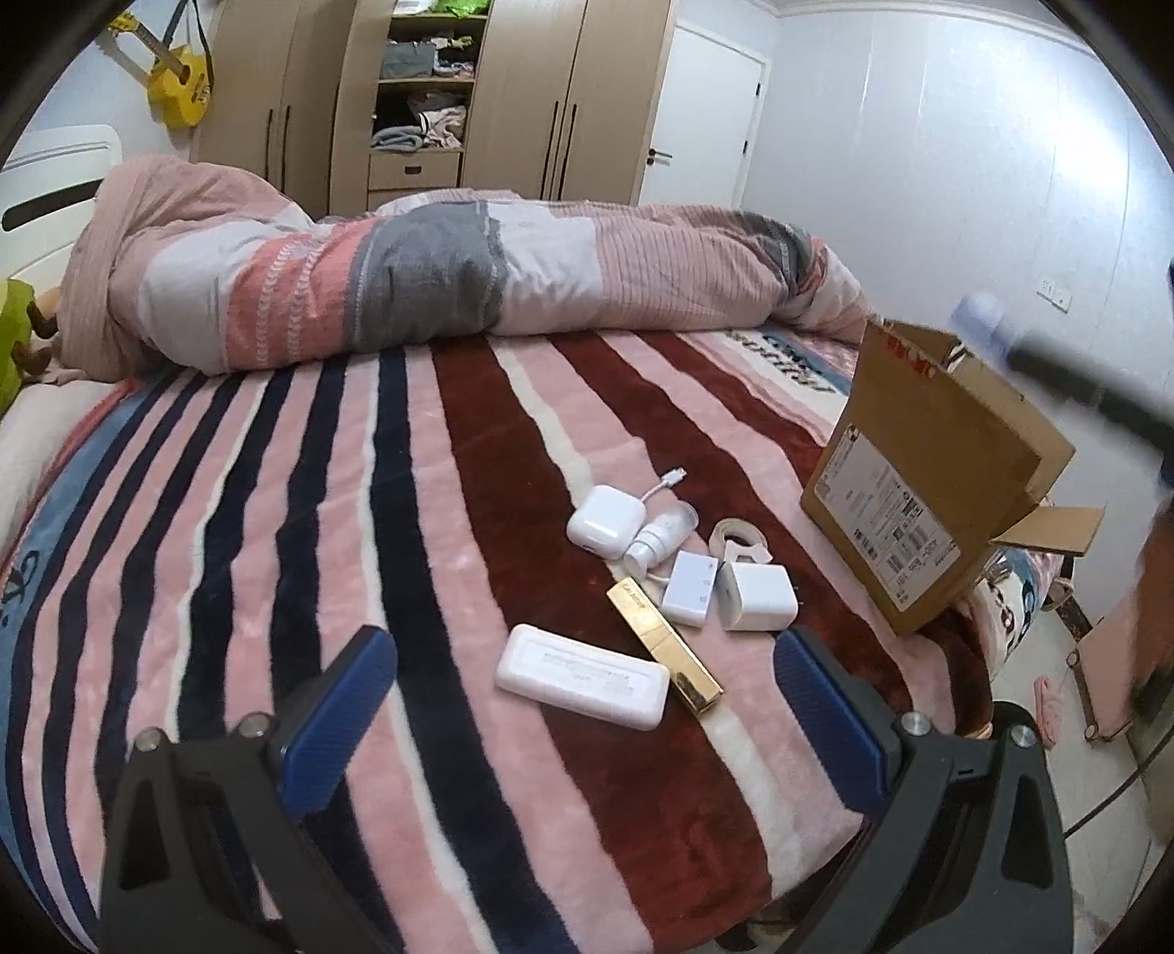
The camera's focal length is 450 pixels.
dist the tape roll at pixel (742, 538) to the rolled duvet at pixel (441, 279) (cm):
41.8
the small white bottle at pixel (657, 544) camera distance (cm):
28.3
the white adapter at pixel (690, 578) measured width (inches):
1.1
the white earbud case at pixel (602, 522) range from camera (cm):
29.2
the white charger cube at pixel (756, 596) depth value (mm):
252
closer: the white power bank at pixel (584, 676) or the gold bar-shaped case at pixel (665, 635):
white power bank
